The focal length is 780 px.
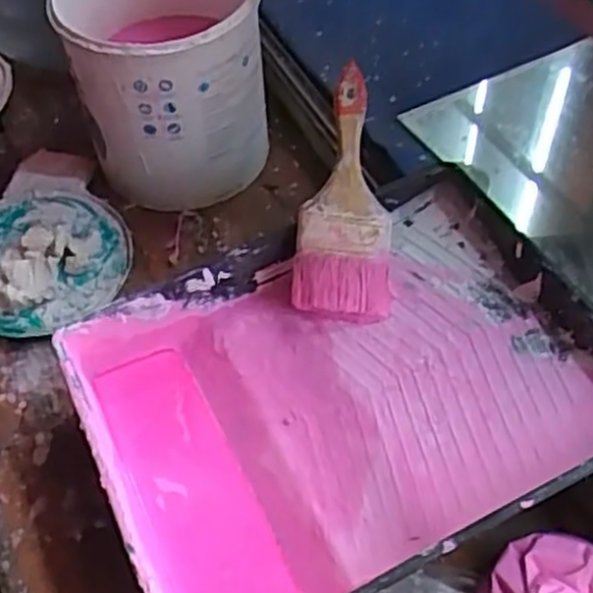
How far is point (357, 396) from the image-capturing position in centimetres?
57.2

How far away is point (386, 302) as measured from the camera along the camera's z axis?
60.8cm

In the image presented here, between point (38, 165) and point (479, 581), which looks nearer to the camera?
point (479, 581)

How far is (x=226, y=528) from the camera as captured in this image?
21.56 inches

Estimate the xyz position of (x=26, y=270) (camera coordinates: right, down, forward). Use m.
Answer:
(-0.234, -0.023, 0.679)

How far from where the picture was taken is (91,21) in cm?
74.5

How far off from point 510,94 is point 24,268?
0.878 m

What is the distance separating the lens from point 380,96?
0.799 metres

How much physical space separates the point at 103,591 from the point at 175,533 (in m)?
0.060

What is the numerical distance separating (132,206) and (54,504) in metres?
0.308

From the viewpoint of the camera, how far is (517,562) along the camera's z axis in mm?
511

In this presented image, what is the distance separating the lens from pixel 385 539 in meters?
0.504

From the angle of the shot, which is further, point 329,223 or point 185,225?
point 185,225

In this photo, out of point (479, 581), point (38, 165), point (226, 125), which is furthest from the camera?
point (38, 165)

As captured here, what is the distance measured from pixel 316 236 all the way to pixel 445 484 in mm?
208

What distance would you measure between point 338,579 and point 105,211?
40.8 cm

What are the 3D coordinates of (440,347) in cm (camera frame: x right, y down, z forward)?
(10.7, 3.8, 58.4)

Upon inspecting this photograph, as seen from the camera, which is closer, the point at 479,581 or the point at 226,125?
the point at 479,581

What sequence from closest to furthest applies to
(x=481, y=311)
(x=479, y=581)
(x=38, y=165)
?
(x=479, y=581) < (x=481, y=311) < (x=38, y=165)

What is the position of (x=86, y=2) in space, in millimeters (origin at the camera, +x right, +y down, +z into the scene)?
(-194, -273, 726)

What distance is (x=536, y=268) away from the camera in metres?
0.587

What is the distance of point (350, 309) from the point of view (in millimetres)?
602

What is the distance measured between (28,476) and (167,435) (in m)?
0.111
